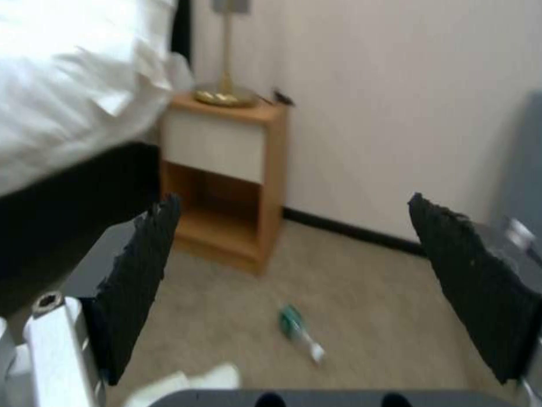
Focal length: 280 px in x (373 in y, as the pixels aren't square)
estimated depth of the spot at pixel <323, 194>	126 cm
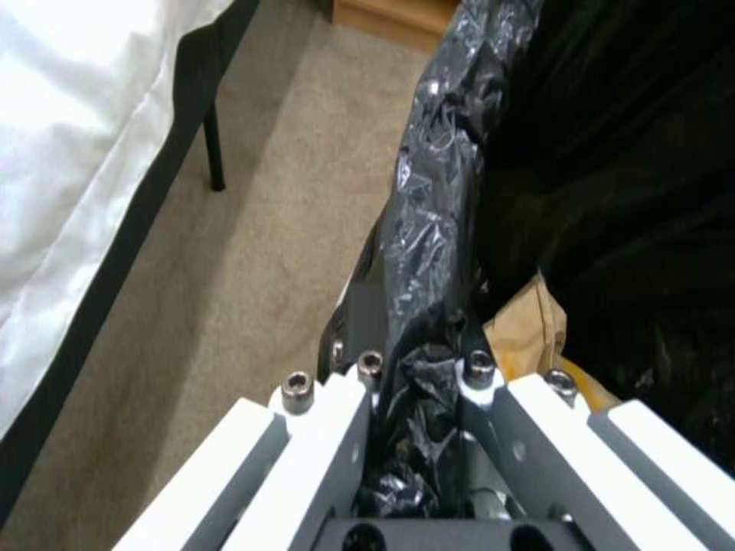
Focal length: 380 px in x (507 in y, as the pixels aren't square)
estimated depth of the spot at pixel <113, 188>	26 cm
